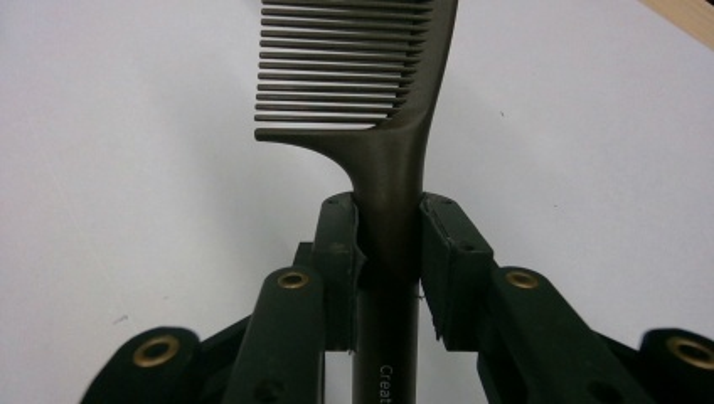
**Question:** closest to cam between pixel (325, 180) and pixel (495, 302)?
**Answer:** pixel (495, 302)

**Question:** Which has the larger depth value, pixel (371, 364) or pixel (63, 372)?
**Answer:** pixel (63, 372)

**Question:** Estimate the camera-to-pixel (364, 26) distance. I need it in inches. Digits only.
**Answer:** 3.1

